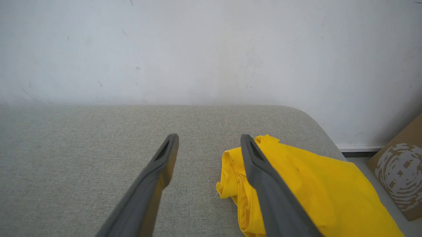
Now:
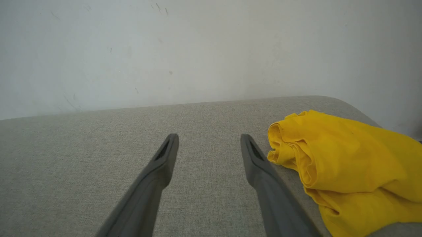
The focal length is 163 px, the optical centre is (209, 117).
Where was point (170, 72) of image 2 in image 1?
[137, 68]
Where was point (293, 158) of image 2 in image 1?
[235, 196]
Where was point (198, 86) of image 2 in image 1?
[168, 84]
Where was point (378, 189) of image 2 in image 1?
hidden
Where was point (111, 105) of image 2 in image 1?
[73, 97]
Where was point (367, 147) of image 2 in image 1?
[308, 186]
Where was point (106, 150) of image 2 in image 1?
[53, 165]
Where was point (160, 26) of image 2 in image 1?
[124, 17]
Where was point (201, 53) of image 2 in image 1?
[171, 51]
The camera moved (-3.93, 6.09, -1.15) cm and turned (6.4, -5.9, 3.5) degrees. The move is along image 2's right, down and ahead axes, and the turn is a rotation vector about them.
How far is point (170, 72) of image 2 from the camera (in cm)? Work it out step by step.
Same point in image 1: (137, 68)
Lens distortion: small
Corrected for the turn = (137, 68) rotated by (-6.4, 5.9, -3.5) degrees = (156, 92)
Parallax in y = 92 - 72 = 20 px
Pixels from centre = 92 - 117 = -25 px
Depth = (focal length · move down - pixels from centre · move ahead) / parallax = (163 · 6.09 - (-25) · (-1.15)) / 20 = (992.67 - 28.75) / 20 = 963.92 / 20 = 48.2 cm
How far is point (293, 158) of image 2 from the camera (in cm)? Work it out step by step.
Same point in image 1: (235, 196)
Lens distortion: small
Corrected for the turn = (235, 196) rotated by (-6.4, 5.9, -3.5) degrees = (261, 220)
Parallax in y = 220 - 158 = 62 px
Pixels from centre = 220 - 117 = 103 px
Depth = (focal length · move down - pixels from centre · move ahead) / parallax = (163 · 6.09 - 103 · (-1.15)) / 62 = (992.67 - (-118.45)) / 62 = 1111.12 / 62 = 17.9 cm
